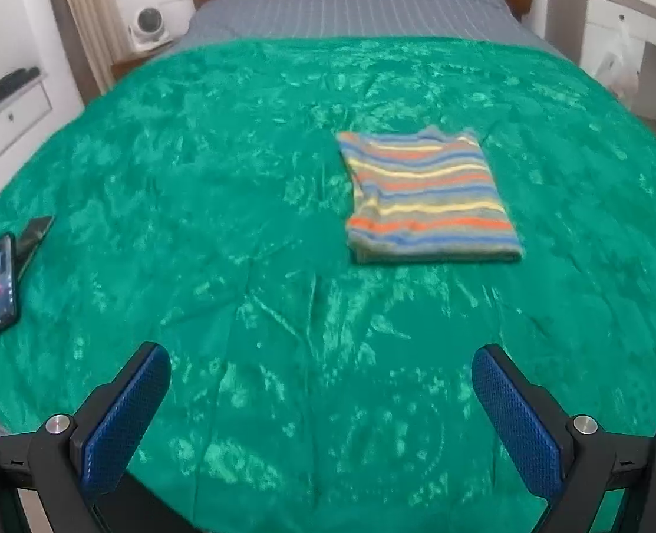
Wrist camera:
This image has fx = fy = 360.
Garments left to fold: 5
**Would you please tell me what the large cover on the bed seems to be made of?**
It seems to be made of a soft, plush fabric with a slight sheen, similar to velvet.

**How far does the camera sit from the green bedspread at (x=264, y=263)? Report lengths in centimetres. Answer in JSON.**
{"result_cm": 36.4}

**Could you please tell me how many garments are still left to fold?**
5 garments

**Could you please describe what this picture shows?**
A robot gripper's two blue-padded fingers are in front of a bed with a green cover, on which a folded striped cloth item lies, with a phone at the left edge.

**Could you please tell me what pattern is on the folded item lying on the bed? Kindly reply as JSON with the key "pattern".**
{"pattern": "stripes"}

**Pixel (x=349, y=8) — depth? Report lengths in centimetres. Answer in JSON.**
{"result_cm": 117.6}

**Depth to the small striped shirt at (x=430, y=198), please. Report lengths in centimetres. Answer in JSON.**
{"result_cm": 38.5}

